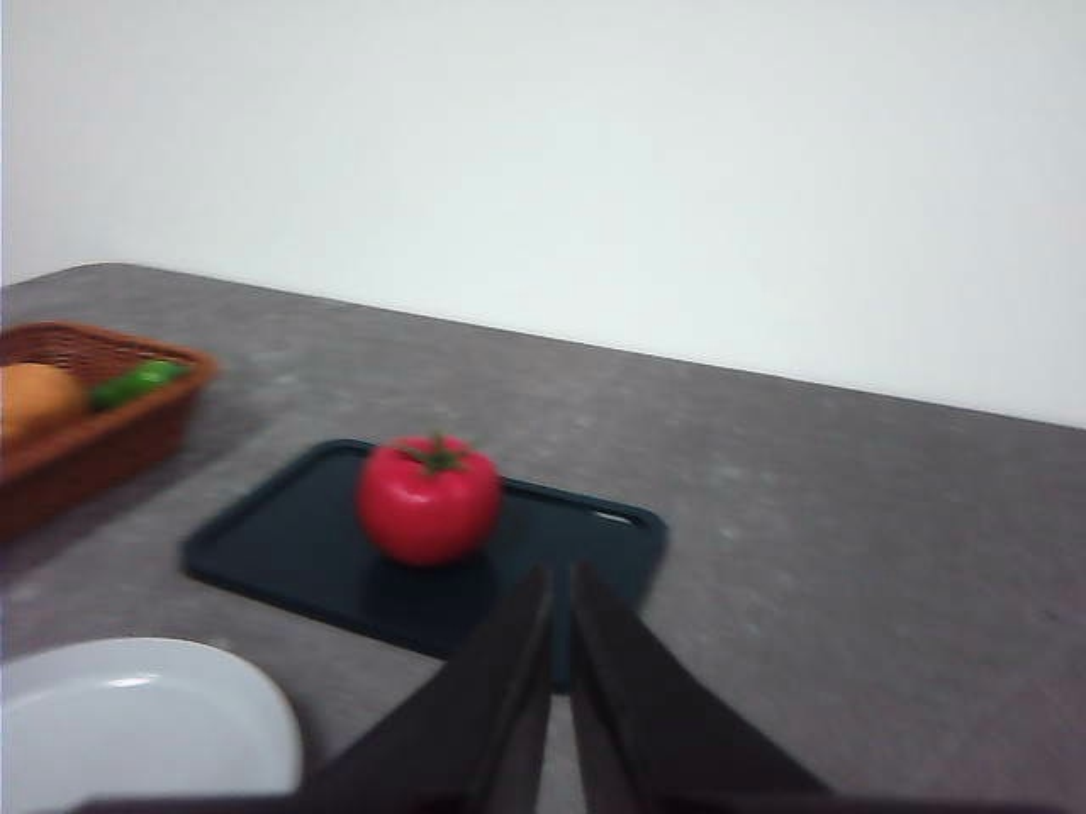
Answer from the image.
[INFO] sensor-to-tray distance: 467 mm
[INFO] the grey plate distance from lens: 341 mm
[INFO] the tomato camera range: 421 mm
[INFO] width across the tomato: 81 mm
